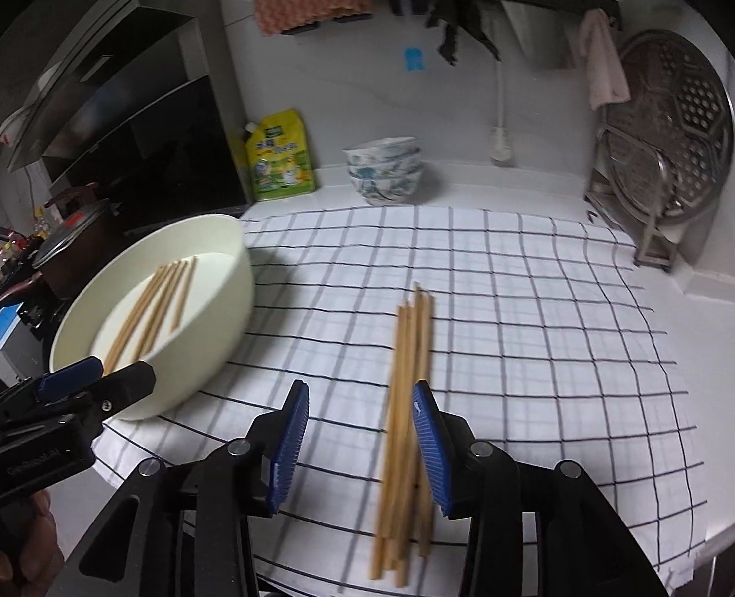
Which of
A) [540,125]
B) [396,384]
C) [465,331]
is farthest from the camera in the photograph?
[540,125]

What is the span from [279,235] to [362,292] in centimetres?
19.3

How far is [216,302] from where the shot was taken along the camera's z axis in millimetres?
229

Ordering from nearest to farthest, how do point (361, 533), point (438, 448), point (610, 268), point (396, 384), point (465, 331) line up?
point (438, 448), point (361, 533), point (396, 384), point (465, 331), point (610, 268)

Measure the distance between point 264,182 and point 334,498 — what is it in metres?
0.573

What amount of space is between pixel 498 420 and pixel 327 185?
0.528 meters

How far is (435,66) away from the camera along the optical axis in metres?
0.399

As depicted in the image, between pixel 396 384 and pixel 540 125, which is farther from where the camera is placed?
pixel 540 125

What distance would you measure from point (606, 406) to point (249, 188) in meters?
0.658

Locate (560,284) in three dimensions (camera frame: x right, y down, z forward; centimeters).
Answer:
(22.2, -2.0, 30.1)

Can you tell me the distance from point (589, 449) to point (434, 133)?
20.47 inches

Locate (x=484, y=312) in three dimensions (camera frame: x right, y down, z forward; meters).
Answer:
(0.116, 0.012, 0.286)

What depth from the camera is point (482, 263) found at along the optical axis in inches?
13.47

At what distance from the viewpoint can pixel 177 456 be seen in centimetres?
19.8

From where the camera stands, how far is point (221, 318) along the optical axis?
241 millimetres

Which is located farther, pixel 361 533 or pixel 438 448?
pixel 361 533

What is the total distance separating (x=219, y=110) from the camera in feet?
1.418

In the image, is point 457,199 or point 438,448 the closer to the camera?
point 438,448

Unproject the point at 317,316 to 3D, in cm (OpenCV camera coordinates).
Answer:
(-5.1, 1.8, 30.9)

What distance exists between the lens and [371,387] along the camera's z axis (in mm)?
240

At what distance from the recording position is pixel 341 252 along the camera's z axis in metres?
0.388

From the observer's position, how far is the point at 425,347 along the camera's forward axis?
0.256m

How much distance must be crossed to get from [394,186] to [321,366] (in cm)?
29.6
